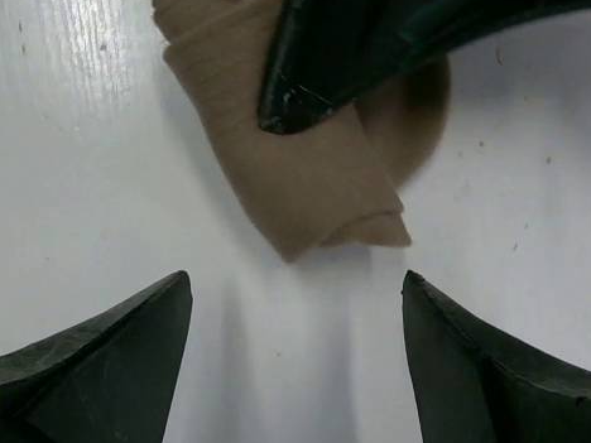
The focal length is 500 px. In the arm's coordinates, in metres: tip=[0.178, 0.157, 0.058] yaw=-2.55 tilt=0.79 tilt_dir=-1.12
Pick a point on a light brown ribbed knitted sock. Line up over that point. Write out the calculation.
Light brown ribbed knitted sock: pixel (311, 188)
Going straight down, the gripper lands at: (283, 259)
Error right in the image: about 0.007 m
Error up in the image: about 0.029 m
Image right, in the arm's axes = (cos(yaw), sin(yaw)) = (cos(-2.55), sin(-2.55)) = (-0.830, -0.558)
Image up, in the arm's axes = (-sin(yaw), cos(yaw)) = (0.558, -0.830)
Move = error right * image right + error up * image up = 0.007 * (-0.830, -0.558) + 0.029 * (0.558, -0.830) = (0.010, -0.028) m
Target = tip + move = (0.178, 0.157) + (0.010, -0.028) = (0.188, 0.129) m
Distance to move = sqrt(0.010^2 + (-0.028)^2) = 0.030 m
Lined up before moving (within 0.02 m)? 0.030 >= 0.02, so no
